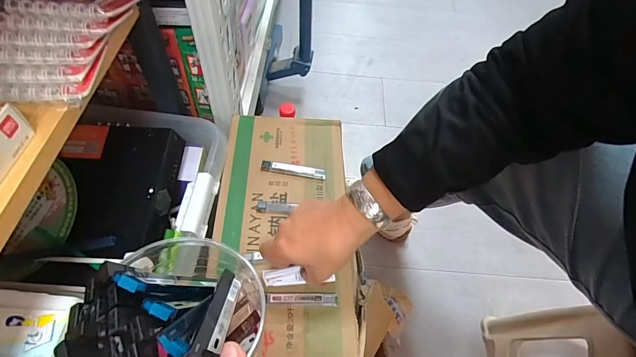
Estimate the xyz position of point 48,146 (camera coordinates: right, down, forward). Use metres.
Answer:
(-0.224, -0.026, 0.291)

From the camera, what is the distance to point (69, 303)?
1.146ft

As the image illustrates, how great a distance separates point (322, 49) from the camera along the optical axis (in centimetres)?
117.3

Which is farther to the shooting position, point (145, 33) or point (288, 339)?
point (145, 33)

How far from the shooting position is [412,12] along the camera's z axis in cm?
137.3

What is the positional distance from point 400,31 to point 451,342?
41.92 inches

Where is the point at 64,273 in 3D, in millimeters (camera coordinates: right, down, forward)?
(-308, 115, 426)

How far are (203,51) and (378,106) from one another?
644 millimetres

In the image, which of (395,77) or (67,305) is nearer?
(67,305)

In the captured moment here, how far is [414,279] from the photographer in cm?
76.6

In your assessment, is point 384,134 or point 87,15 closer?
point 87,15

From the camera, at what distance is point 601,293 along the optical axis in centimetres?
37.3

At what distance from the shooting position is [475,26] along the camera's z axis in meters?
1.324

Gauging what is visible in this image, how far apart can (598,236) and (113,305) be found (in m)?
0.435

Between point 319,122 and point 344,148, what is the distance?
1.171ft

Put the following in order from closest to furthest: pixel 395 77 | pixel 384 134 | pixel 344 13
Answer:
pixel 384 134, pixel 395 77, pixel 344 13

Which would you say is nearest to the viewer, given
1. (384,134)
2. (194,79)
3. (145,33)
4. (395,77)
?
(145,33)

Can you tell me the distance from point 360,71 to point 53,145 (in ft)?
3.187

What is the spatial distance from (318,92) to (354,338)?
0.801 meters

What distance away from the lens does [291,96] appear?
1066mm

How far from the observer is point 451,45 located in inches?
48.59

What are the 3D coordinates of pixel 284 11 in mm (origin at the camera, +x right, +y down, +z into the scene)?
(-125, -631, 1320)

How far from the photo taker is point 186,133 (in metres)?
0.562
